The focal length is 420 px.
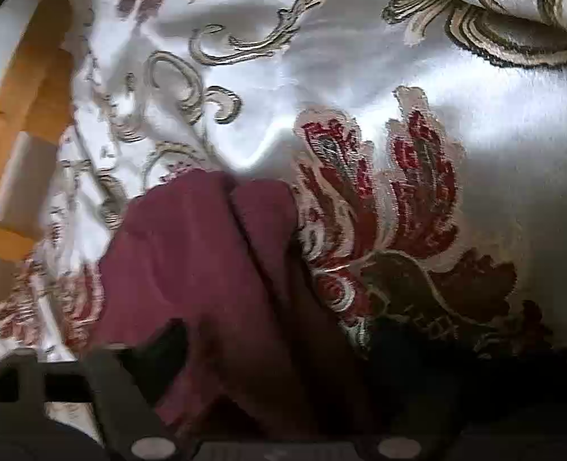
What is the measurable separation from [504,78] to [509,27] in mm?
13

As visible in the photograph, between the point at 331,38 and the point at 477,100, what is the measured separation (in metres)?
0.092

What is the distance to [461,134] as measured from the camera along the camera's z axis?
0.096 metres

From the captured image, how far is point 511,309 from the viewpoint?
3.64 inches

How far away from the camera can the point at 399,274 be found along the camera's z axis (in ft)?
0.420

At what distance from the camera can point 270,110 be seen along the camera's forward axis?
184 mm

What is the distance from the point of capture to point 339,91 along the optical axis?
0.467 ft

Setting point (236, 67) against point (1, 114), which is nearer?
point (236, 67)

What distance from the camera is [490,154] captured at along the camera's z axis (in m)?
0.089

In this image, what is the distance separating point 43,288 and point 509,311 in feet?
1.623

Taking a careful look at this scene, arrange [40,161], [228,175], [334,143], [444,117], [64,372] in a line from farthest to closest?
[40,161] → [228,175] → [334,143] → [444,117] → [64,372]

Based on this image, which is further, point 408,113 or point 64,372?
point 408,113

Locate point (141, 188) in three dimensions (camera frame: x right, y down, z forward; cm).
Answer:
(-10.9, -3.2, 30.7)

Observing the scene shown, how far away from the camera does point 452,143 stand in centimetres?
9.9

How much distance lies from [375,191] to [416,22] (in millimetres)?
58

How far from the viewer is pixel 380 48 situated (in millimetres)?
133

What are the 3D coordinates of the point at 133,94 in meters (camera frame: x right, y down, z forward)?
(-0.116, -0.106, 0.300)

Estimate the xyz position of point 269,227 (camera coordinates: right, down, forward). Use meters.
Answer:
(-0.005, -0.001, 0.158)

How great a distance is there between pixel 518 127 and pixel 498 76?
0.046ft

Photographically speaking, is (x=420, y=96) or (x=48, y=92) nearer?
(x=420, y=96)

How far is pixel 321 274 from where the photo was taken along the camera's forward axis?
0.155 metres

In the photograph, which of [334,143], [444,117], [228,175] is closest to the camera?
[444,117]

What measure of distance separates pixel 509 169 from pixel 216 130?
165 mm
